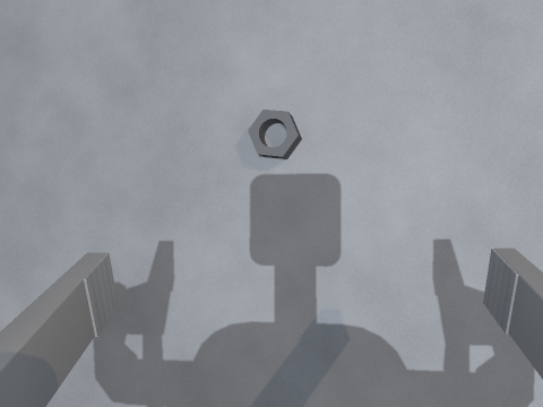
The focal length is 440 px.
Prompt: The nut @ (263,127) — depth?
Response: 190 mm

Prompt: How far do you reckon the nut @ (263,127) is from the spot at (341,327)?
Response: 93 mm

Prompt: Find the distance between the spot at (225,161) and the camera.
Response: 201 mm

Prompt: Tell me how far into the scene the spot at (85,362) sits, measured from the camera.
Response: 216 mm

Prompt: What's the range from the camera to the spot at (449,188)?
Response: 178 mm

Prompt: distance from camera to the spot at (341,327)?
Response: 187 mm

